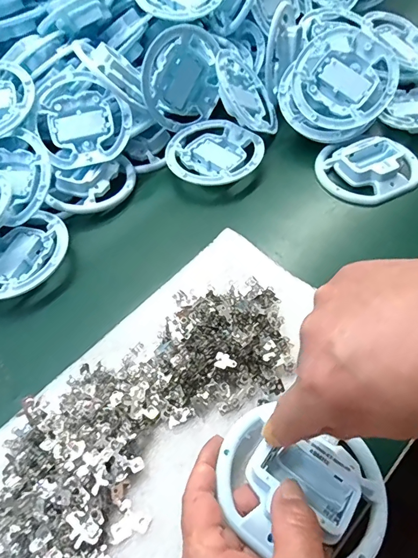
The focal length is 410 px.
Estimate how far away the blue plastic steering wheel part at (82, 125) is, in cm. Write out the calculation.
Edges: (77, 69), (77, 168)
True size ≈ 10.5 cm
Size in pixels = 168 - 69 = 99 px
Depth = focal length · true size / size in pixels = 410 · 10.5 / 99 = 43.5 cm
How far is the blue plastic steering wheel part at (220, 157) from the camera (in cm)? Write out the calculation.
Edges: (165, 152), (264, 152)
True size ≈ 11.0 cm
Size in pixels = 264 - 165 = 99 px
Depth = focal length · true size / size in pixels = 410 · 11.0 / 99 = 45.6 cm
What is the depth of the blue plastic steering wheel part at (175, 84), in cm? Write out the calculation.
Edges: (177, 24), (177, 132)
True size ≈ 11.8 cm
Size in pixels = 132 - 24 = 108 px
Depth = focal length · true size / size in pixels = 410 · 11.8 / 108 = 44.8 cm
